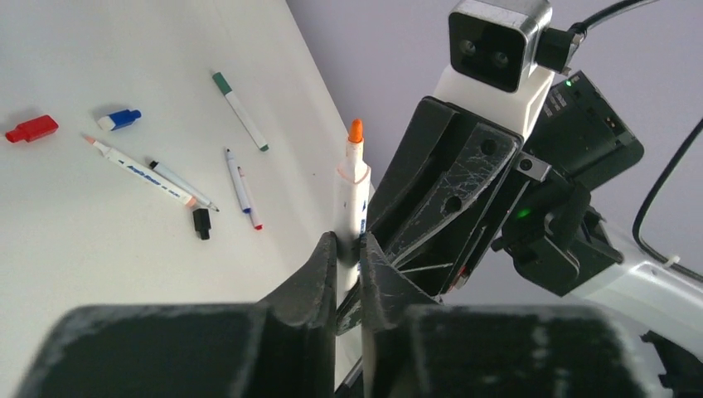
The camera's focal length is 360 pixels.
### Suppose a robot must pull the black cap near column 201, row 215, not push it, so it lines up with the image centre. Which side of the black cap near column 201, row 215 should the gripper hold, left or right?
[A] left
[B] right
B

### If the camera's view of one object were obstructed by the other after lining them up, which would be getting obstructed, the black cap near column 201, row 215 or the orange cap near column 357, row 133?
[A] the black cap
[B] the orange cap
A

### If the black cap near column 201, row 215 and the orange cap near column 357, row 133 were packed into a tray keeping their left-to-right order from the photo, which end would the black cap near column 201, row 215 go in, left or right?
[A] left
[B] right
A

